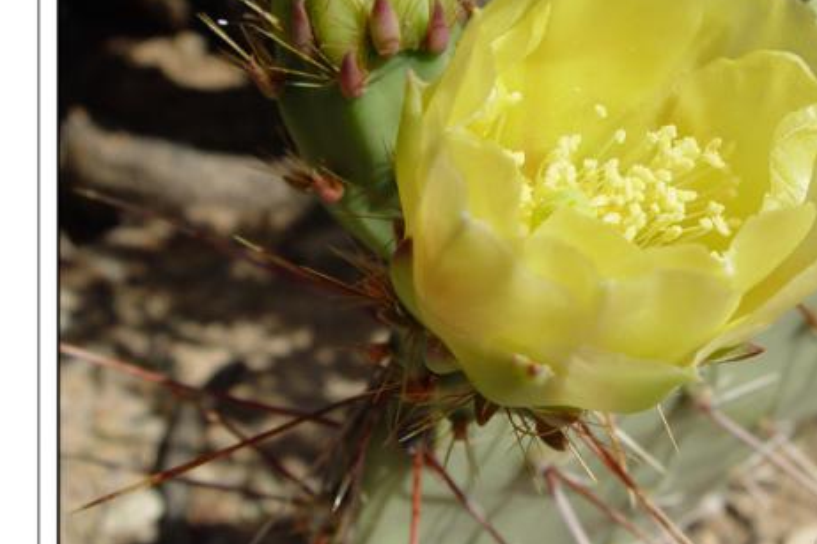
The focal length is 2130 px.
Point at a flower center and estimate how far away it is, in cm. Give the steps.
Position in the image: (635, 185)
Edge pixels: (523, 178), (732, 192)
Size in pixels = √((732 − 523)² + (192 − 178)²) = 209 px
Physical size ≈ 3.3 cm
Distance = focal length × physical size / size in pixels = 2130 × 3.3 / 209 = 33.6 cm
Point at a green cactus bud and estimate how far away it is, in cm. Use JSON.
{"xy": [357, 39], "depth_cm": 32.2}
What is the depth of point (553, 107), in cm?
33.1
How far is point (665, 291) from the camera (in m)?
0.289
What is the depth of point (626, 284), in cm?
28.8
